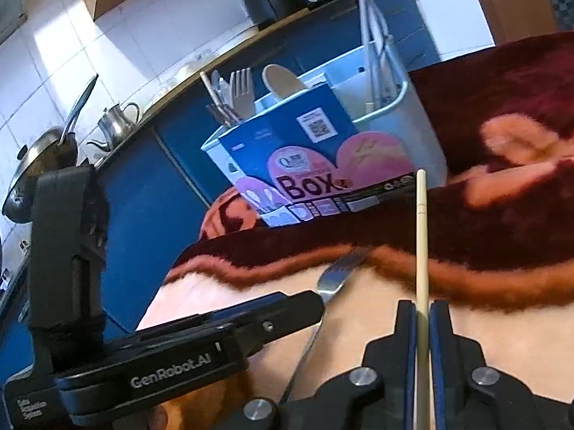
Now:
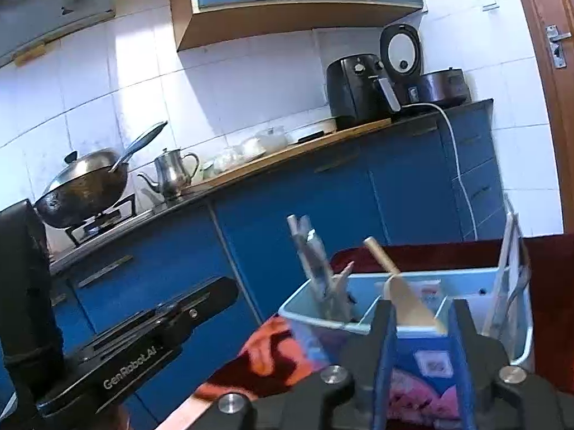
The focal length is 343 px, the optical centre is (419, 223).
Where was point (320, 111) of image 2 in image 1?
[243, 25]
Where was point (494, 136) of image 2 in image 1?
[420, 6]
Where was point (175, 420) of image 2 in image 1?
[151, 312]
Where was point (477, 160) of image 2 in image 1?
[406, 31]
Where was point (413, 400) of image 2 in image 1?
[317, 180]
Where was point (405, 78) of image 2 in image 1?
out of view
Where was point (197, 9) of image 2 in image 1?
out of view
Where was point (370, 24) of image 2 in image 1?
out of view
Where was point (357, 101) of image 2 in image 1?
[275, 4]
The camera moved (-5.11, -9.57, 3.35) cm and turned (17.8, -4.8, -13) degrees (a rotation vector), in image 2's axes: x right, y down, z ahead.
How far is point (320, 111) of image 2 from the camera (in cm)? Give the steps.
In image 1: (243, 25)
Lens distortion: too large to triangulate
Estimated depth ≈ 140.5 cm
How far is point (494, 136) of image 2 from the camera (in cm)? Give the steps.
In image 1: (420, 6)
Lens distortion: too large to triangulate
Estimated depth ≈ 153.3 cm
